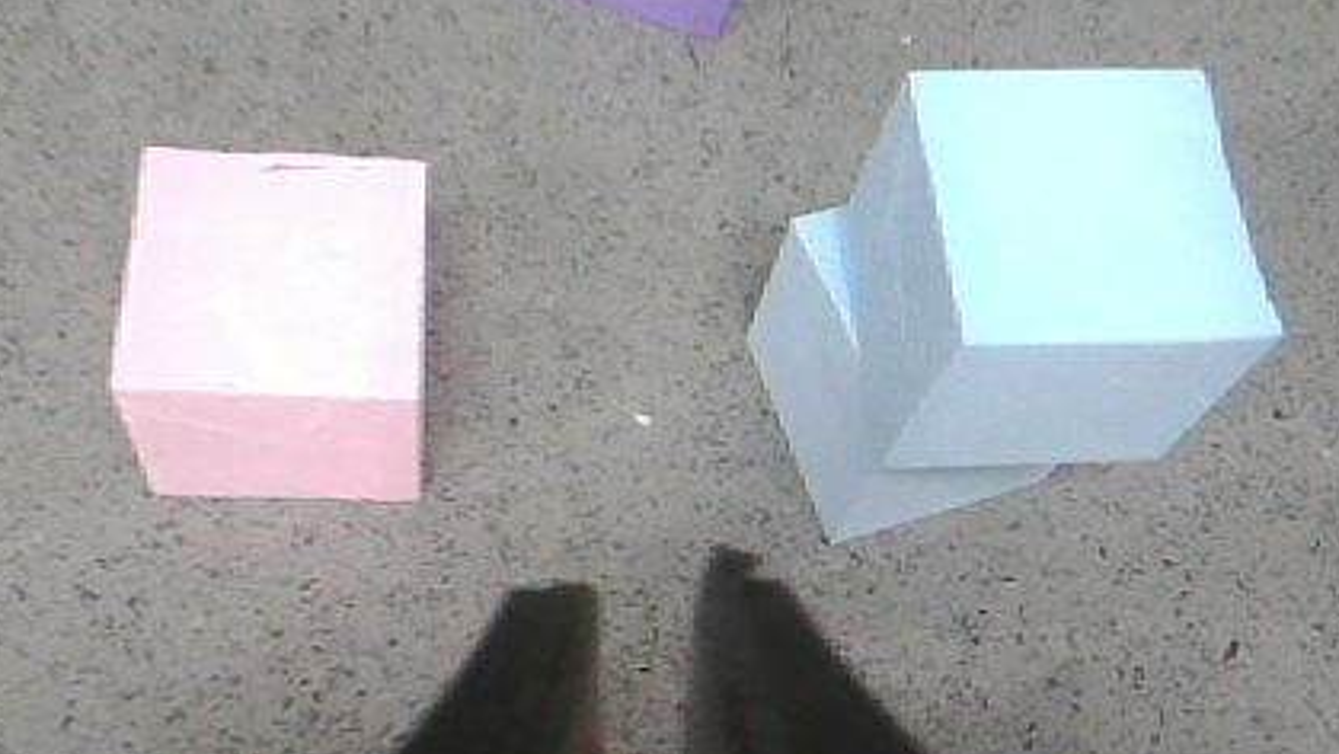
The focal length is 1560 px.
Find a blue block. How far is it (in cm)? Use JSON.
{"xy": [1059, 279], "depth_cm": 28.4}
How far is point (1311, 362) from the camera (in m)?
0.426
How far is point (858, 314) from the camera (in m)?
0.340
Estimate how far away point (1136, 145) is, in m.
0.301
